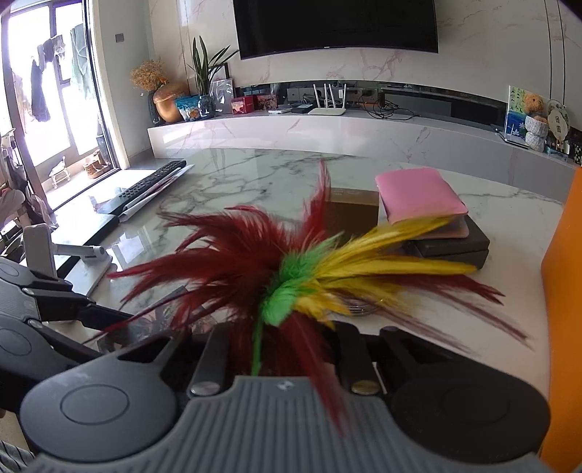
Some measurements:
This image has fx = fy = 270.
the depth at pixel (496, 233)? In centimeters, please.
24.8 cm

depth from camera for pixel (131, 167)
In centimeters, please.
216.9 cm

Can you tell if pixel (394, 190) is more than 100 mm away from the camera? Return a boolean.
True

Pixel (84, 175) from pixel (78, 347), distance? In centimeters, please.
320.9 cm

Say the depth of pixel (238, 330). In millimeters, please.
86 mm

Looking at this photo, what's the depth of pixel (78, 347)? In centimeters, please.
9.2 cm

